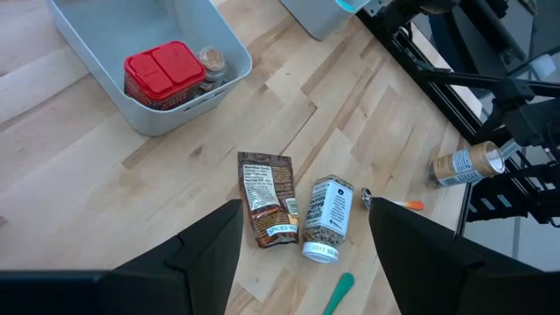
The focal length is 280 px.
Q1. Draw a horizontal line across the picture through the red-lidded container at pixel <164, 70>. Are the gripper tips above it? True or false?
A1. False.

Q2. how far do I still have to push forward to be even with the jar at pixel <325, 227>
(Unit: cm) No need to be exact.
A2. 20 cm.

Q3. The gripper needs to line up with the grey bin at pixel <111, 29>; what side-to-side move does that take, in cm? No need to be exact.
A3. Left: 22 cm.

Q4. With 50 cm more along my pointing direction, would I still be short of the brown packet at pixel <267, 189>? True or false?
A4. False.

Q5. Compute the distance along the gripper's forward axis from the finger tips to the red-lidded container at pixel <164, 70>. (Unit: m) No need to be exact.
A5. 0.18 m.

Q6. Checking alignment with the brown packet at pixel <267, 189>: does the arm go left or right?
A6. Left.

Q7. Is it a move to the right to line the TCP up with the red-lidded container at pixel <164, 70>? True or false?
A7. False.

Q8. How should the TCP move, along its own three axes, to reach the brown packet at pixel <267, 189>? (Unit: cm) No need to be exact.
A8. Left: 3 cm, down: 10 cm, forward: 23 cm.

